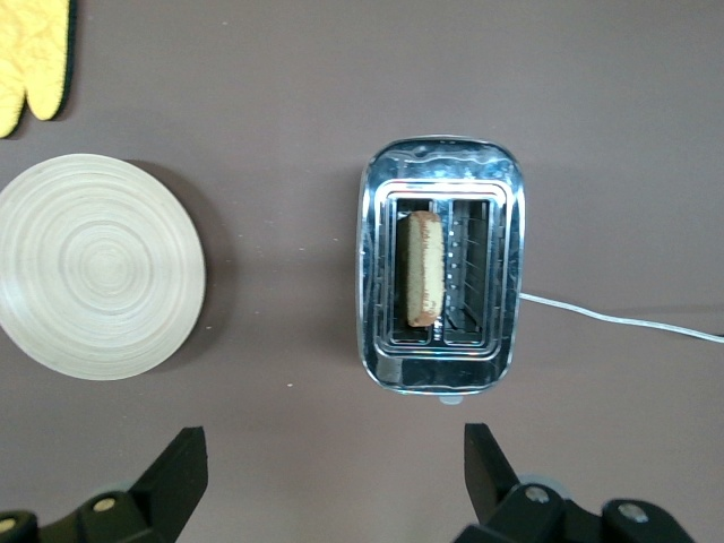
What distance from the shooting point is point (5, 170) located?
601mm

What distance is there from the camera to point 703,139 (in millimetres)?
550

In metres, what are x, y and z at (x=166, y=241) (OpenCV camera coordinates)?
(-0.266, -0.043, 0.586)

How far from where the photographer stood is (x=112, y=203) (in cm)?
58.2

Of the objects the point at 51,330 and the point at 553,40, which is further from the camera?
the point at 51,330

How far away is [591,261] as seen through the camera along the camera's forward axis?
22.78 inches

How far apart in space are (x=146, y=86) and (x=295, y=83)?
200 millimetres

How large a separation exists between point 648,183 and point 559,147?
12.5cm

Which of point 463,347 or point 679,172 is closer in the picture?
point 463,347

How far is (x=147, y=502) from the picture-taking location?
0.368ft

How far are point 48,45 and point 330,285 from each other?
1.567ft

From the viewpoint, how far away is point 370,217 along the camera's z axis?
1.338ft

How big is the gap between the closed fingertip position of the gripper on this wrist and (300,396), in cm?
48.2

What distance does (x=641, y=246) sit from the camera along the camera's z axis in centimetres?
57.2

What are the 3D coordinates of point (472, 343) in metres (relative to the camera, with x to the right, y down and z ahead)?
(0.106, 0.069, 0.431)

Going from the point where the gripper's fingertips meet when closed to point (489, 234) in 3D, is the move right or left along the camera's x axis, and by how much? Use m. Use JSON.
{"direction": "right", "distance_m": 0.128}

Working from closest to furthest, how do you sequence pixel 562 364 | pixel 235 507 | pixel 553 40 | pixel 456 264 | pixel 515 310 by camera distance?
pixel 515 310 → pixel 456 264 → pixel 553 40 → pixel 562 364 → pixel 235 507

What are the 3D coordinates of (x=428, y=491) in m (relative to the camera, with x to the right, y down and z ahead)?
(0.093, 0.319, 0.637)

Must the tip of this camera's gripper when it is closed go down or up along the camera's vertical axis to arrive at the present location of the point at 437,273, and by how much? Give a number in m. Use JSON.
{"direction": "up", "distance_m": 0.060}

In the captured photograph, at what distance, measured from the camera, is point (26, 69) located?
563mm

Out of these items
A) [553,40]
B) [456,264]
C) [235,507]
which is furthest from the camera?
[235,507]

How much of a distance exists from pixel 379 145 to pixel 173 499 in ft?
1.668

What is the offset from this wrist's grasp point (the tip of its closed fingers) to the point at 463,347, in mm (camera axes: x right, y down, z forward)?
(106, 13, 262)

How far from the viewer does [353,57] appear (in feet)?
1.824

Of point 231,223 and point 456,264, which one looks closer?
point 456,264

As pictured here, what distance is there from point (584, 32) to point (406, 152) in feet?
1.089

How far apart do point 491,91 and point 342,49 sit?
7.78 inches
